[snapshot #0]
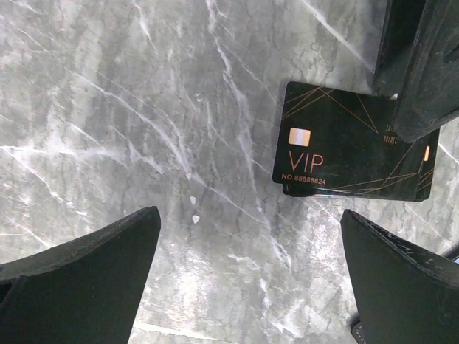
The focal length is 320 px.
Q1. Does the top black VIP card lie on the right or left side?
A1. right

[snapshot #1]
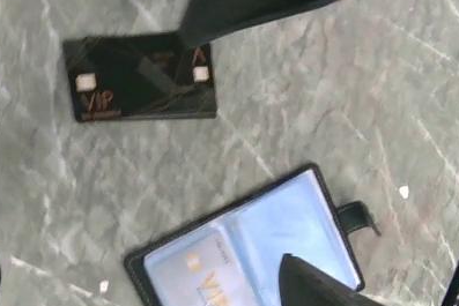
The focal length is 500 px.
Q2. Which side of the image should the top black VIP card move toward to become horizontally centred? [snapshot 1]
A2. right

